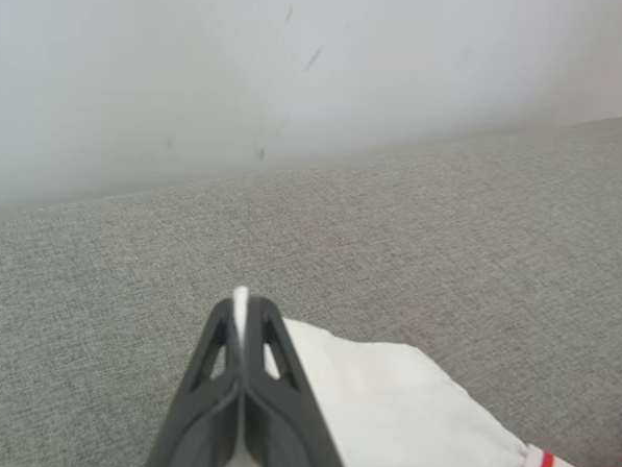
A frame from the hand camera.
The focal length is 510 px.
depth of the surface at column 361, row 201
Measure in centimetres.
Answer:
About 30.7 cm.
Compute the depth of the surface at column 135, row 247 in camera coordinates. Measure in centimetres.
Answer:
I'd say 22.3 cm.
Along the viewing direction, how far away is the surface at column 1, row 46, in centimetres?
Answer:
About 27.7 cm.
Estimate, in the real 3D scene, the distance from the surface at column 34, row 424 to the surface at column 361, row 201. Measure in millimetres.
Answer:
Roughly 212 mm.
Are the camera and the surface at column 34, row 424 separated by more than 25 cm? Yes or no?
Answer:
No.
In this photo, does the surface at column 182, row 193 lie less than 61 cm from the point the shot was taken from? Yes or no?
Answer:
Yes.
